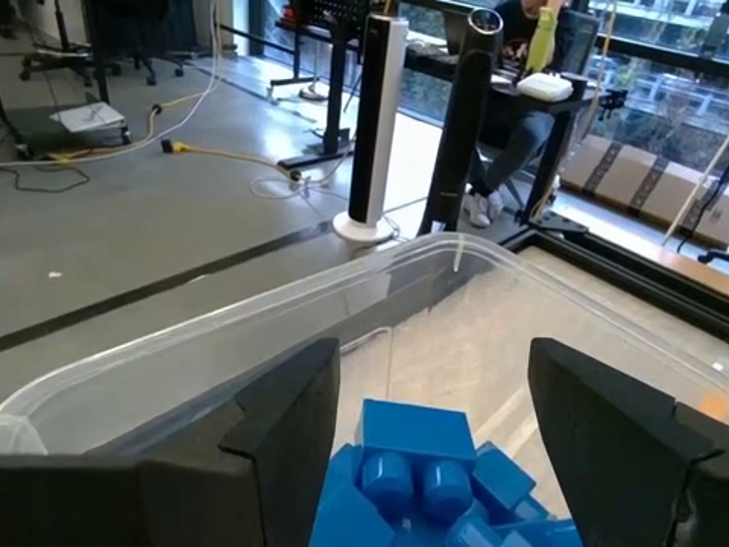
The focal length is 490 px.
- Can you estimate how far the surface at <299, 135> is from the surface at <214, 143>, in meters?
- About 0.604 m, straight-line.
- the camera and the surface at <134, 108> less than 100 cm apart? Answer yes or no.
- No.
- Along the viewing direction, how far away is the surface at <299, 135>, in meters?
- It's 3.465 m away.
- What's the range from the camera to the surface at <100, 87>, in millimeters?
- 3416 mm, roughly.
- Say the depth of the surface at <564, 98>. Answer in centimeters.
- It's 182.4 cm away.
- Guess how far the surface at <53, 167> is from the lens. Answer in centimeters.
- Somewhere near 259.4 cm.
